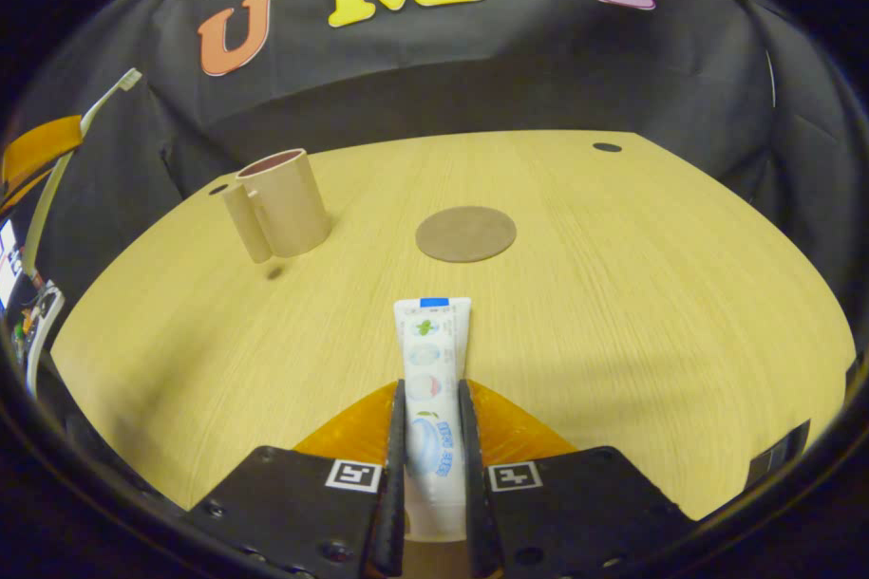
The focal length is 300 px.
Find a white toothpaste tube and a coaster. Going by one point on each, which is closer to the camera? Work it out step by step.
White toothpaste tube: at (432, 335), depth ≈ 14.5 cm
Coaster: at (465, 233), depth ≈ 26.8 cm
Compare the depths: 14.5 < 26.8
Answer: white toothpaste tube
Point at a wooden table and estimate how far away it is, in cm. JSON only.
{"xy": [637, 282], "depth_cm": 18.7}
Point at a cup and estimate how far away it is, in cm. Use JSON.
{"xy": [284, 205], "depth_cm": 24.7}
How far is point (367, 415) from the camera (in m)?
0.107
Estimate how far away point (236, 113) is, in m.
0.566
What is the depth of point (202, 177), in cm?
69.2
